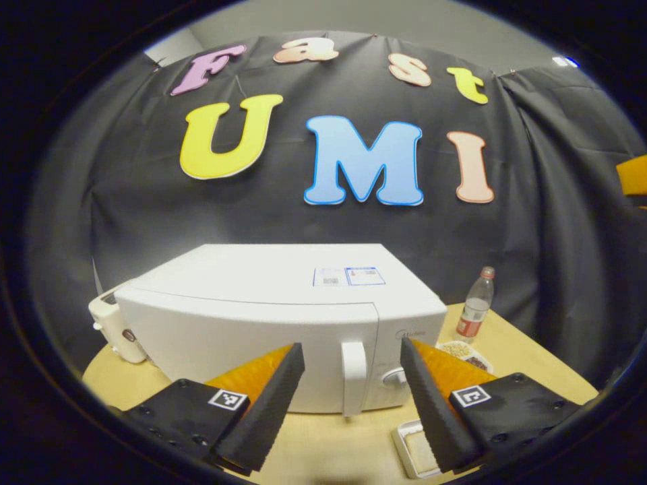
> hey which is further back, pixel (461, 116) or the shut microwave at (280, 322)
pixel (461, 116)
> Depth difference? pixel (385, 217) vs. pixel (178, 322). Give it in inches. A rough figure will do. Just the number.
17
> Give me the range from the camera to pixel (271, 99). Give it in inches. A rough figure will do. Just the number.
21
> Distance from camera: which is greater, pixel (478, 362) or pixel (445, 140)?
pixel (445, 140)
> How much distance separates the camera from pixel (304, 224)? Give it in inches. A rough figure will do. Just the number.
24
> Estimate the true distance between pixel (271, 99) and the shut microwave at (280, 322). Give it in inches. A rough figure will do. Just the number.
28
